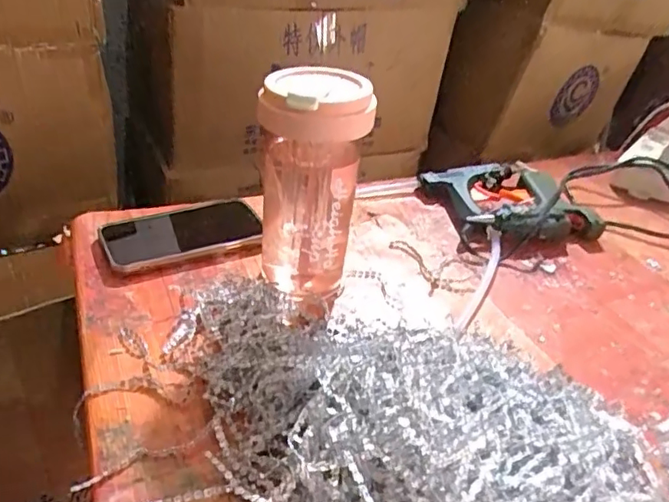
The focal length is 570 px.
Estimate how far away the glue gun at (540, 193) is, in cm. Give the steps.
Opposite edges: (417, 178), (604, 228)
Physical size ~ 20.4 cm
Apparent size = sqrt((604 - 417)**2 + (228 - 178)**2) = 194 px
Depth = focal length * physical size / apparent size = 570 * 20.4 / 194 = 59.9 cm
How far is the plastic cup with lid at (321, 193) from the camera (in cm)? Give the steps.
Opposite edges: (351, 72), (299, 316)
Physical size ~ 19.3 cm
Apparent size = sqrt((351 - 299)**2 + (316 - 72)**2) = 249 px
Depth = focal length * physical size / apparent size = 570 * 19.3 / 249 = 44.2 cm
